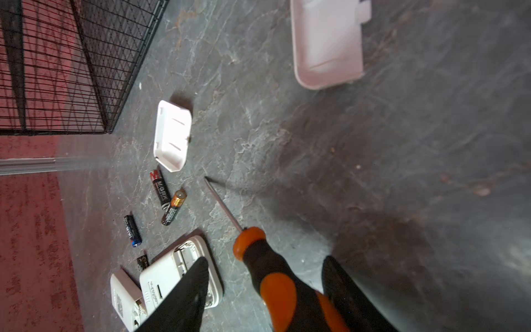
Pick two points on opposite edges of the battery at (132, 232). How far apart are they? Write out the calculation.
Actual size ≈ 4.2 cm
Endpoints: (127, 215), (137, 245)
Size in pixels = √((137 - 127)² + (245 - 215)²) = 32 px
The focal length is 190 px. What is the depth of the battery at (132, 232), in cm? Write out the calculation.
Depth = focal length × actual size / size in pixels = 190 × 4.2 / 32 = 24.9 cm
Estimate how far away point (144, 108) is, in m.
0.220
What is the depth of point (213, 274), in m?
0.153
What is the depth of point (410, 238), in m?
0.080
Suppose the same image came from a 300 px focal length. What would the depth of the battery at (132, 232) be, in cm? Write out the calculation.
Depth = focal length × actual size / size in pixels = 300 × 4.2 / 32 = 39.4 cm
